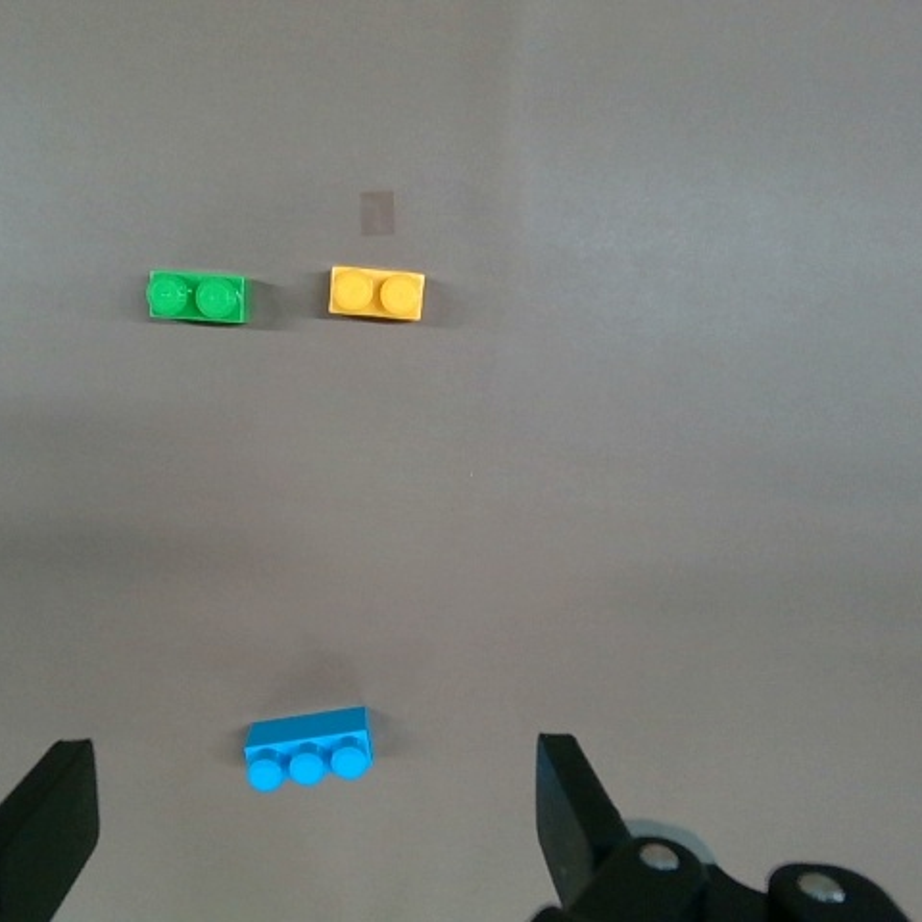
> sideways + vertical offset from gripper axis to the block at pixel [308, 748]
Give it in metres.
left by 0.036 meters, then down by 0.187 meters
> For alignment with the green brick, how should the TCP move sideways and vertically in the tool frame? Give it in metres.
left by 0.112 meters, then up by 0.146 meters
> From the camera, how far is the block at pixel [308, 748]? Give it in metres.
0.570 meters
